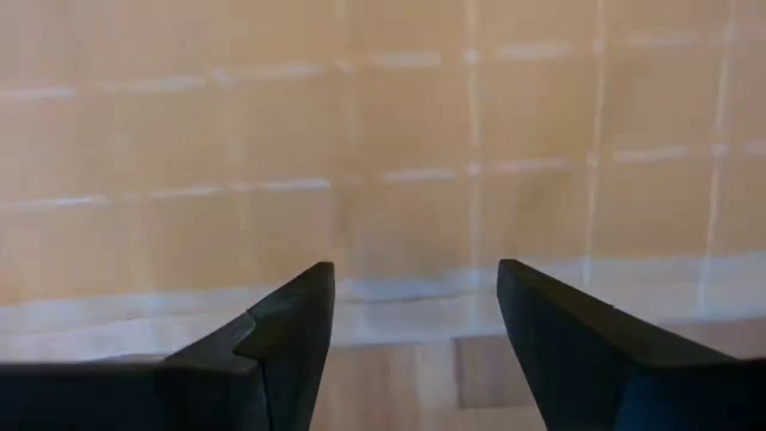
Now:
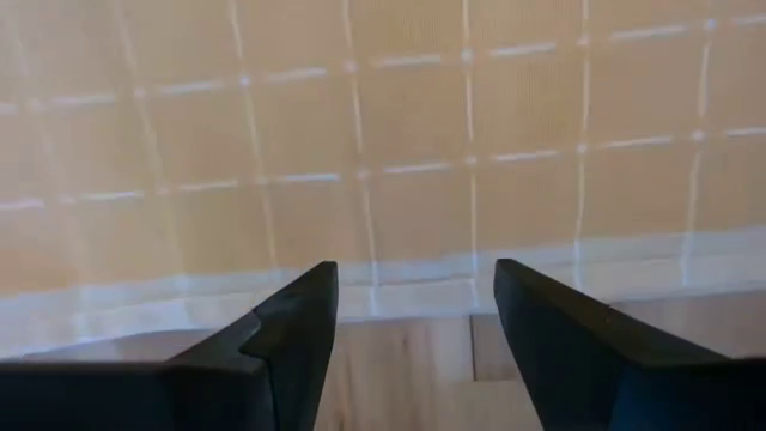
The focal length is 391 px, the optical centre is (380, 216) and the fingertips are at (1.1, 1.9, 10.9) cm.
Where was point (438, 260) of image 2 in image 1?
[432, 278]
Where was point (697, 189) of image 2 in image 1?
[714, 208]
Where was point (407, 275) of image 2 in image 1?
[398, 294]
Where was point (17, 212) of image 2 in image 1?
out of view
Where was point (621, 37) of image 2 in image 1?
[638, 42]
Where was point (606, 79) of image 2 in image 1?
[621, 86]
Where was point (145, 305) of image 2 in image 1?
[103, 326]
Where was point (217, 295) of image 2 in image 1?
[186, 315]
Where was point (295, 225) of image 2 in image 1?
[274, 238]
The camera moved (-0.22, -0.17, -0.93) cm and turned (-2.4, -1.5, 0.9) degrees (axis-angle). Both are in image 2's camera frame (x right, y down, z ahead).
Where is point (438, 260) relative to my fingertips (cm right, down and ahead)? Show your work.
Match in image 1: (432, 278)
Lens distortion: small
Corrected for the turn = (432, 278) rotated by (2.4, 1.5, -0.9) degrees = (443, 261)
Parallax in x = 443 - 438 = 5 px, too small to triangulate
Depth ≈ 13.2 cm
Right of the camera = (x - centre x) * depth / focal length = (438 - 380) * 13.2 / 391 = 2.0 cm
Down from the camera = (y - centre y) * depth / focal length = (260 - 216) * 13.2 / 391 = 1.5 cm
Offset = (right, down, depth) - fingertips = (2.0, 1.5, 13.2) - (1.1, 1.9, 10.9) = (0.9, -0.4, 2.3) cm
Would closing now pinch that exact spot? no
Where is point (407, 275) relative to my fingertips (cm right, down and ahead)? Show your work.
Match in image 1: (398, 294)
Lens distortion: small
Corrected for the turn = (398, 294) rotated by (2.4, 1.5, -0.9) degrees = (409, 277)
Parallax in x = 409 - 407 = 2 px, too small to triangulate
Depth ≈ 13.4 cm
Right of the camera = (x - centre x) * depth / focal length = (407 - 380) * 13.4 / 391 = 0.9 cm
Down from the camera = (y - centre y) * depth / focal length = (275 - 216) * 13.4 / 391 = 2.0 cm
Offset = (right, down, depth) - fingertips = (0.9, 2.0, 13.4) - (1.1, 1.9, 10.9) = (-0.2, 0.1, 2.5) cm
Would closing now pinch that exact spot? no
